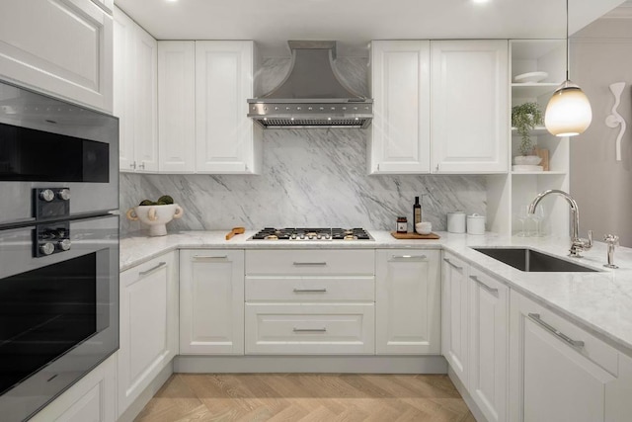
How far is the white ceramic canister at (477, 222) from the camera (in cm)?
285.7
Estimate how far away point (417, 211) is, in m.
2.932
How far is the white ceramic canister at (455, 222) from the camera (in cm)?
297.9
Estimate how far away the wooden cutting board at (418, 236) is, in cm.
273.3
